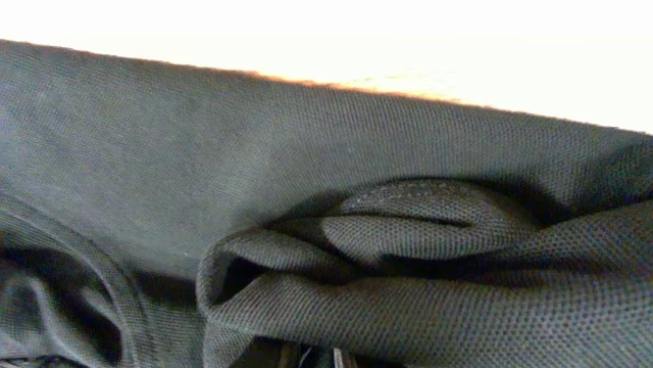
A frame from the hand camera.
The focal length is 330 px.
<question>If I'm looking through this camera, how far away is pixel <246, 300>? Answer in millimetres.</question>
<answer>76 millimetres</answer>
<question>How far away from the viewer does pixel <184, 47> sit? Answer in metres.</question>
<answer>0.094 metres</answer>
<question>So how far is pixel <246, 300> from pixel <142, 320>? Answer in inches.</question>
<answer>2.4 inches</answer>
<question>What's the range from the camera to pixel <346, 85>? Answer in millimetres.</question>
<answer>89 millimetres</answer>
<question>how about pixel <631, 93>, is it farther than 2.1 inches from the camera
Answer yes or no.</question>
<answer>yes</answer>
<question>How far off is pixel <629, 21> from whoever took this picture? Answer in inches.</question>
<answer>3.0 inches</answer>
